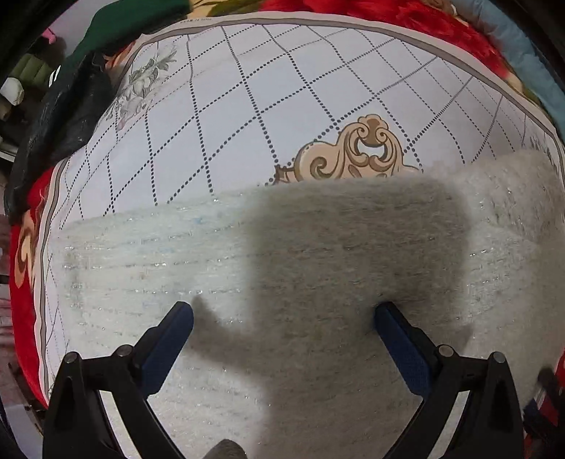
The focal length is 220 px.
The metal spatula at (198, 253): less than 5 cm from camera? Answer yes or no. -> I don't see a metal spatula.
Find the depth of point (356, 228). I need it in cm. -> about 12.6 cm
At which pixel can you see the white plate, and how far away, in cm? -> I can't see the white plate here.
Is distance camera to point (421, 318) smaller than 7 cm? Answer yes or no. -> no
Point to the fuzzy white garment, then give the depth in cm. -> (216, 267), 13.3 cm
